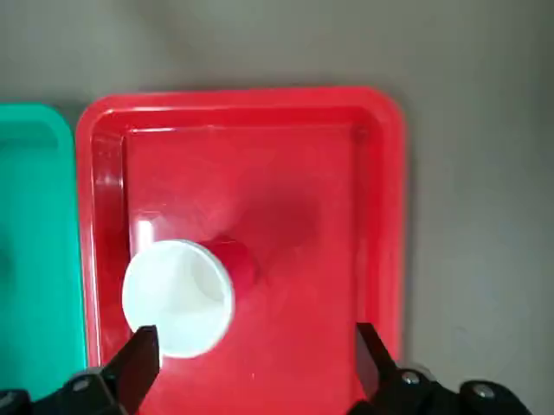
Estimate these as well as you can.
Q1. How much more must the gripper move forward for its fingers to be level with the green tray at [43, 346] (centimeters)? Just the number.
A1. 16.3

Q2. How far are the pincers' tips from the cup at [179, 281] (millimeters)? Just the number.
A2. 66

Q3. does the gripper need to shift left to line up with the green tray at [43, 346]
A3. yes

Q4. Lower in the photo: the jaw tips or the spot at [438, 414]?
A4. the spot at [438, 414]

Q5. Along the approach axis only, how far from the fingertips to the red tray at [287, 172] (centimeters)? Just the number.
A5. 14.6

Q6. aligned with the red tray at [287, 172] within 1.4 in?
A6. no

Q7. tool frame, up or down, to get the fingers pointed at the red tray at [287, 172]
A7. up

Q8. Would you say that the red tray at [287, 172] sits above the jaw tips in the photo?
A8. yes

